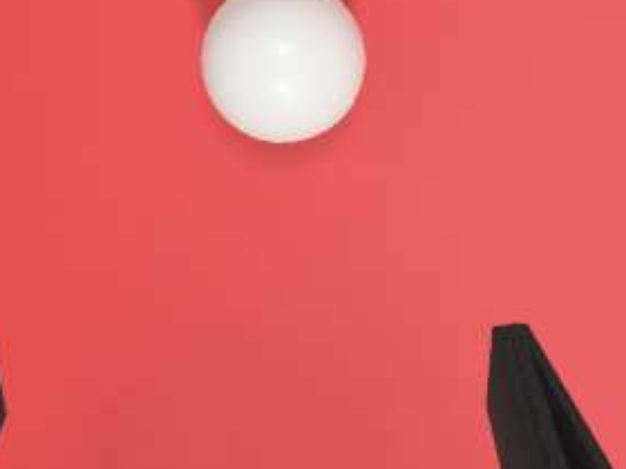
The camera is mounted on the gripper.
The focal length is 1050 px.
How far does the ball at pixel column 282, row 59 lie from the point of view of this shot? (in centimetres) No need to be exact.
23 centimetres or so.
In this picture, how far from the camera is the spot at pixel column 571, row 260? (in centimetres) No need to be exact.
I'd say 28 centimetres.
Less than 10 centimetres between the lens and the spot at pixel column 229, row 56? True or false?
false
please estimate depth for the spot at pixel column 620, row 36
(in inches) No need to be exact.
Estimated at 10 inches.
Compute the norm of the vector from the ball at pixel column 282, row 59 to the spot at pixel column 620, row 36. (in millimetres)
Around 88 millimetres, point to point.
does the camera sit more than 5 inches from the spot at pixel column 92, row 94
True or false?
true
